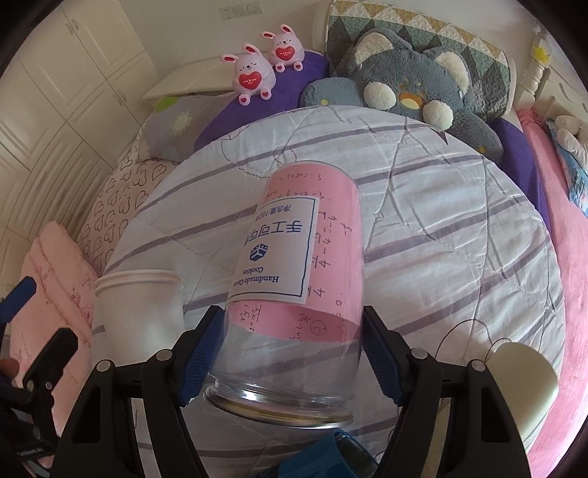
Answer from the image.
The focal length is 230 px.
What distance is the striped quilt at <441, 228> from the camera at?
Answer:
About 15.8 cm.
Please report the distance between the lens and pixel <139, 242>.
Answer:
About 20.0 cm.
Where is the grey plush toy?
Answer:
The grey plush toy is leaning against a patterned cushion at the head of the bed.
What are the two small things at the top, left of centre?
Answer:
Pink bunny figures with red hearts
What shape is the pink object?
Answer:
Cylindrical
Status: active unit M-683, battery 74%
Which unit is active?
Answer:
M-683
